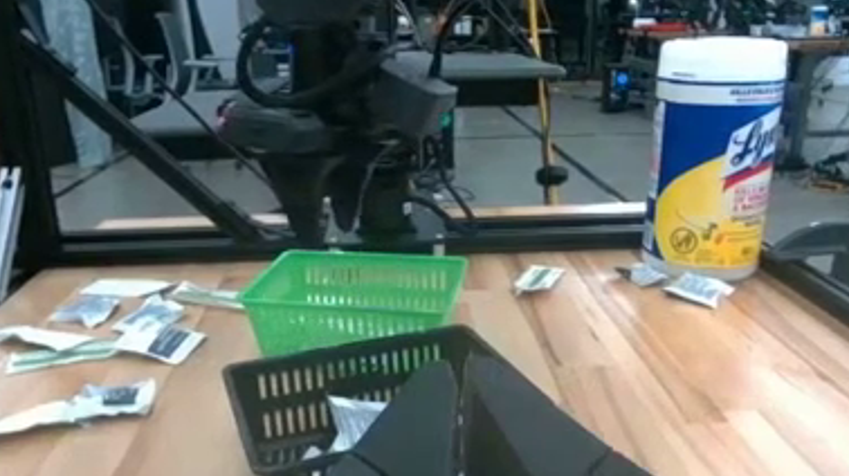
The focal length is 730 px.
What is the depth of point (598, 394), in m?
0.482
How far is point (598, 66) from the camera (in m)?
4.407
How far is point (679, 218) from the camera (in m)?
0.656
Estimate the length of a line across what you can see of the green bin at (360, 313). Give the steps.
Real span ≈ 17.1 cm
Opposite edges: (245, 309), (464, 273)
Span in pixels = √((464 − 245)² + (309 − 273)²) = 222 px
